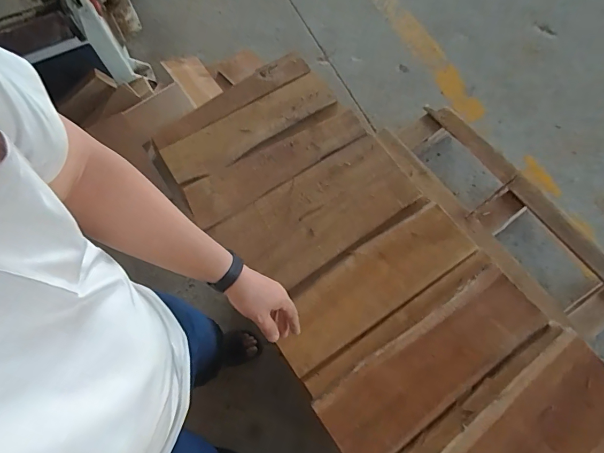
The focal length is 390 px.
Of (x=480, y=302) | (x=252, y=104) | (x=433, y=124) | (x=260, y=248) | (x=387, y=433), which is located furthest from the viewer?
(x=433, y=124)

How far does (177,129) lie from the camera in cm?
116.9

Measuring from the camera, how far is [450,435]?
74.5 centimetres

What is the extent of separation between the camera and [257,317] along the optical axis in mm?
557

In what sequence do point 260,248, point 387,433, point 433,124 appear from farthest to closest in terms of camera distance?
point 433,124 → point 260,248 → point 387,433

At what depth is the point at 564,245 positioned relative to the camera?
1371 millimetres

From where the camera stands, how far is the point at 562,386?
0.77m

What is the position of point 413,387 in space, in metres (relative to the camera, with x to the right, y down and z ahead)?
(0.224, 0.321, 0.781)

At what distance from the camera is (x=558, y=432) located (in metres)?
0.74

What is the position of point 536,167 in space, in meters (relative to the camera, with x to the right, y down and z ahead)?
(0.956, -0.240, 1.592)

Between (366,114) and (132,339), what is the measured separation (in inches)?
62.15

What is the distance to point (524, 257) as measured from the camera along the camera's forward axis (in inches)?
56.18

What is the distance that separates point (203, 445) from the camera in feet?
2.44

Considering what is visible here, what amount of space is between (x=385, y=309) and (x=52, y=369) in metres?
0.68

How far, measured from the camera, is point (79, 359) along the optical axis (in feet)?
0.98

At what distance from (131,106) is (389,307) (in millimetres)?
1368

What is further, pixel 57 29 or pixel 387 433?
pixel 57 29

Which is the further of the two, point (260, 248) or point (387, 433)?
point (260, 248)

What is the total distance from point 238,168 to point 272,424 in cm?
81.4

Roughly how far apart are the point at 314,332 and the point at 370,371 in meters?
0.14

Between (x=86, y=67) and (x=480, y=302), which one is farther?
(x=86, y=67)

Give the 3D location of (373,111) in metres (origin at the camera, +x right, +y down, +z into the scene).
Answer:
(0.330, -0.530, 1.808)

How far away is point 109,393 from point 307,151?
2.680ft
